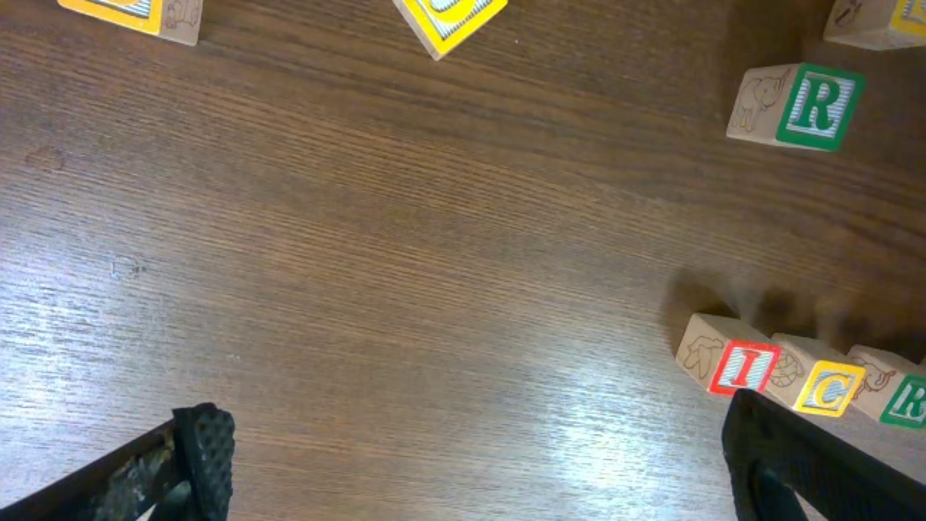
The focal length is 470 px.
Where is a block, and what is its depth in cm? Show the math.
Position in the image: (799, 99)
Edges: (789, 145), (803, 63)
Apparent size = √((803 − 789)² + (145 − 63)²) = 83 px
True size ≈ 3.1 cm
Distance from the camera = focal length × true size ÷ apparent size = 470 × 3.1 ÷ 83 = 17.6 cm
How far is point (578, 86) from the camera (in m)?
0.20
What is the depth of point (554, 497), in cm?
27.7
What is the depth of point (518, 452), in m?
0.26
